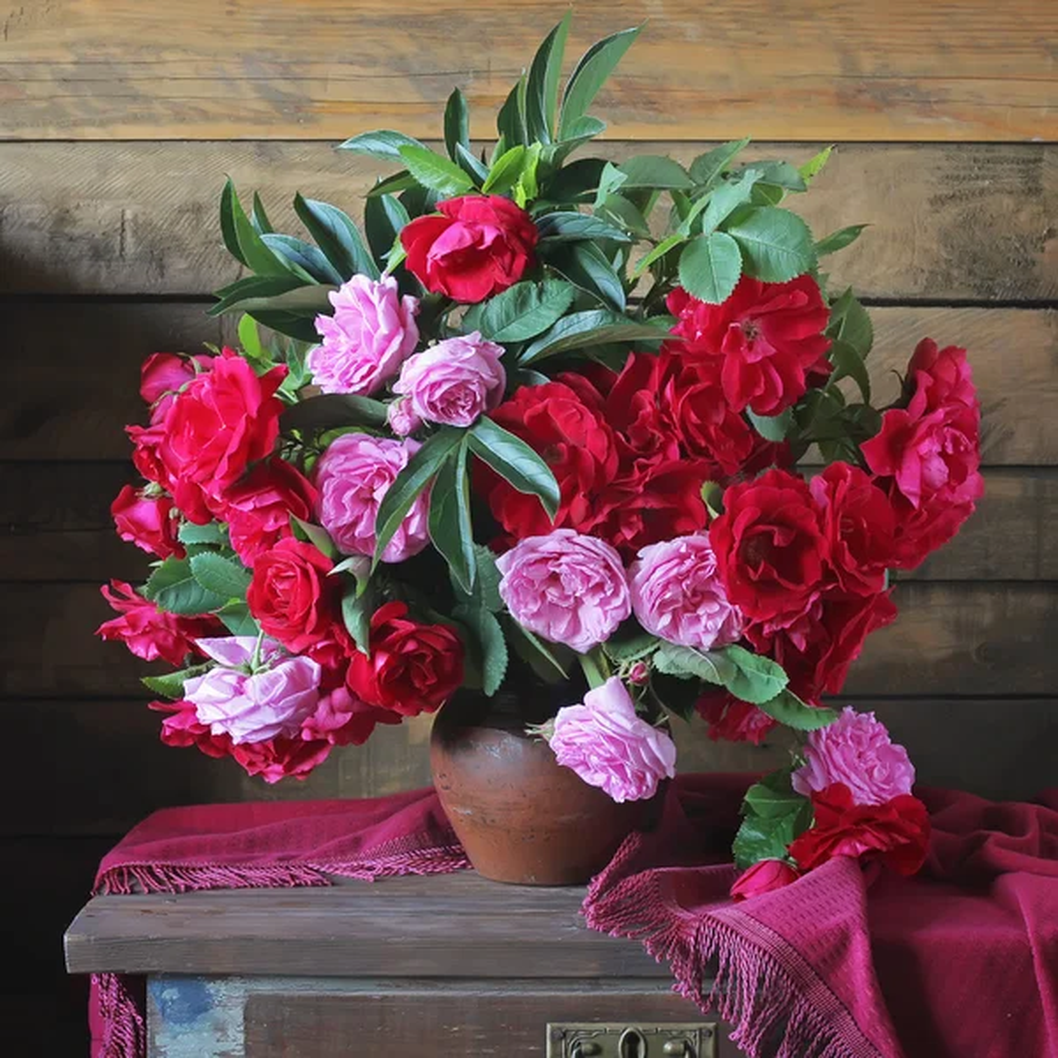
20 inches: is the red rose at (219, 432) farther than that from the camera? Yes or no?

yes

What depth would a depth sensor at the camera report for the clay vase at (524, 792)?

approximately 45.6 inches

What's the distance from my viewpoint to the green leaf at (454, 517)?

approximately 42.8 inches

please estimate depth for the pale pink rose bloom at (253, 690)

approximately 43.5 inches

